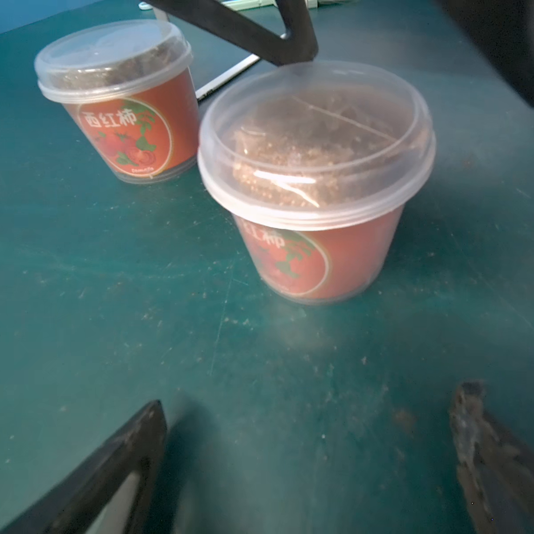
Input: quick one: wrist camera frame, up or down for the fingers to point at the tomato-label cup at pixel <113, 71>
Answer in a sentence.
Output: Per the wrist feed, pointing the jaws at the tomato-label cup at pixel <113, 71> needs a move up.
Input: left or right to line up w/ the tomato-label cup at pixel <113, 71>? Answer in a sentence.
Output: To bring the tool in line with the tomato-label cup at pixel <113, 71>, nudge it left.
Input: What's the approach-axis offset to the tomato-label cup at pixel <113, 71> from the fingertips? (Unit: cm) Answer in a sentence.
Output: The approach depth from the fingertips to the tomato-label cup at pixel <113, 71> is about 10.9 cm.
